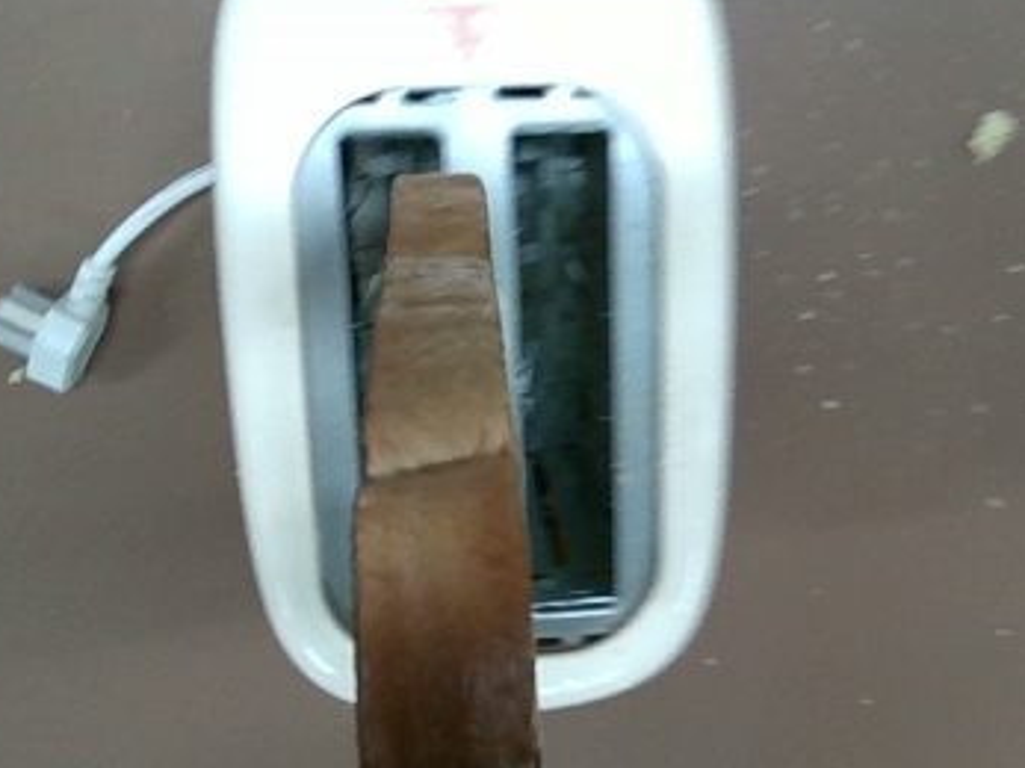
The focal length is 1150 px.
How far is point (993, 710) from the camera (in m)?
0.514
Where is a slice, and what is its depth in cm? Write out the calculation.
Position in the image: (444, 539)
Edge pixels: (356, 535), (524, 531)
Apparent span = √((524 − 356)² + (535 − 531)²) = 168 px
Actual span ≈ 1.9 cm
Depth = focal length × actual span ÷ apparent span = 1150 × 1.9 ÷ 168 = 13.0 cm
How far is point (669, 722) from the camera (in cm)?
50.0
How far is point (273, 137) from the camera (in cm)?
26.6
